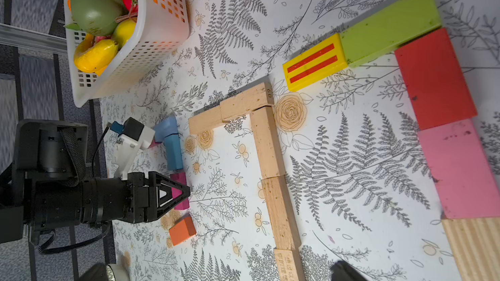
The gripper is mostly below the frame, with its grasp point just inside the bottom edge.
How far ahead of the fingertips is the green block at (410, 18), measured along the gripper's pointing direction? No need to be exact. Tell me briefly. Around 13 cm forward.
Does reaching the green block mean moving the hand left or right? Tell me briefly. I'm going with right.
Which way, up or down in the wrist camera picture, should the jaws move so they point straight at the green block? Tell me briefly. Should be up.
